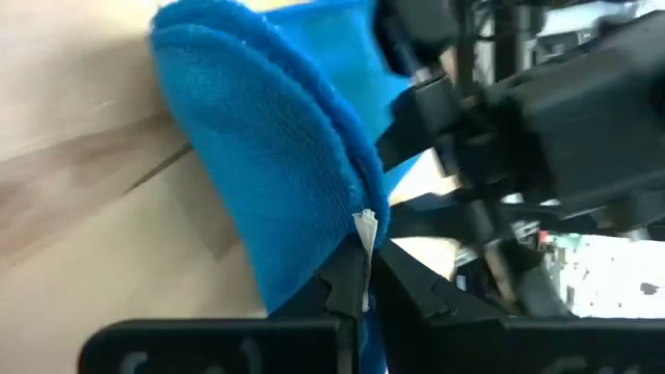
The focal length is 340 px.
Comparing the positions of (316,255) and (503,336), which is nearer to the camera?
(503,336)

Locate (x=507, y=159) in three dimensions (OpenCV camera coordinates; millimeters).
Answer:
(80, -14, 156)

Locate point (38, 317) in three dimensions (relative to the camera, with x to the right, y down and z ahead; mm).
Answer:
(-75, 32, 85)

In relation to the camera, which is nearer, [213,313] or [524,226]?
[213,313]

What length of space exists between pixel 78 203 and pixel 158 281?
36 mm

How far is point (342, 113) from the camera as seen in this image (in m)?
0.093

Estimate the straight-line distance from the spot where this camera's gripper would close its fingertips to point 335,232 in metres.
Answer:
0.012

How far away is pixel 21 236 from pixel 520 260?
0.633 feet

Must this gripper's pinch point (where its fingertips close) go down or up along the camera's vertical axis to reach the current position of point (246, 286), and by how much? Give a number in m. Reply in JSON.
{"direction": "down", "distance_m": 0.023}

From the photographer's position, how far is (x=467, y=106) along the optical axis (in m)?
0.160

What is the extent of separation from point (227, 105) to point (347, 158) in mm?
40

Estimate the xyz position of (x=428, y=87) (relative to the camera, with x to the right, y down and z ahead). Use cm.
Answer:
(4.4, -4.8, 15.8)

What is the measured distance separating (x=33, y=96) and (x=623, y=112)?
0.547 ft

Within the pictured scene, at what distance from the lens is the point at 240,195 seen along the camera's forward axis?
114mm

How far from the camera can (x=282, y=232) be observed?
4.52 inches

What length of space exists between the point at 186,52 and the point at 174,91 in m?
0.013

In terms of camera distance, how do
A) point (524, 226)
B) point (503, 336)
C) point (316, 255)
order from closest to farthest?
1. point (503, 336)
2. point (316, 255)
3. point (524, 226)

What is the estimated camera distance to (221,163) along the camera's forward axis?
111 mm

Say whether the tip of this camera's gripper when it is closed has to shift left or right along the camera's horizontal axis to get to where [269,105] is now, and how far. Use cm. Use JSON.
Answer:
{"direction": "left", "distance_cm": 2.9}

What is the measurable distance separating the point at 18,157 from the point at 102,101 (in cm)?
2.5

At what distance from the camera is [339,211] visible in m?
0.104

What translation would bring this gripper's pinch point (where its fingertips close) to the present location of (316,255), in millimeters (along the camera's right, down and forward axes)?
(-16, 2, 3)

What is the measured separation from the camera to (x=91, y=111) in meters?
0.092

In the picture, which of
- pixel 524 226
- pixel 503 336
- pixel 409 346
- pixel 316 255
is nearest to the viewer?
pixel 503 336

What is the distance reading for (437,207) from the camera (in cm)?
16.8

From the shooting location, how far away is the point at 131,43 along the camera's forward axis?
0.100 metres

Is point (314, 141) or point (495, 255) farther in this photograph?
point (495, 255)
